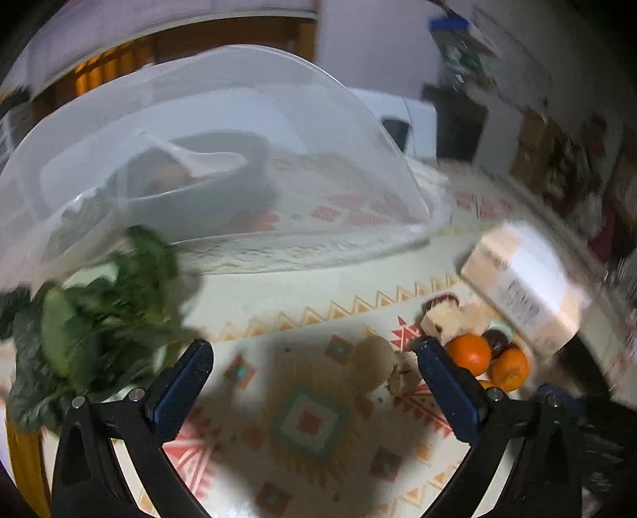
The distance from the camera to the oranges at pixel (x=468, y=354) is 13.8 centimeters.
The distance from the camera to point (x=394, y=233) is 22.1 centimeters.
The distance from the camera to the pale chunk at pixel (x=372, y=360) is 12.8 centimeters.
The distance from the camera to point (x=314, y=63) is 84.5 centimeters.
The distance from the camera to point (x=109, y=228) is 13.3 centimeters.
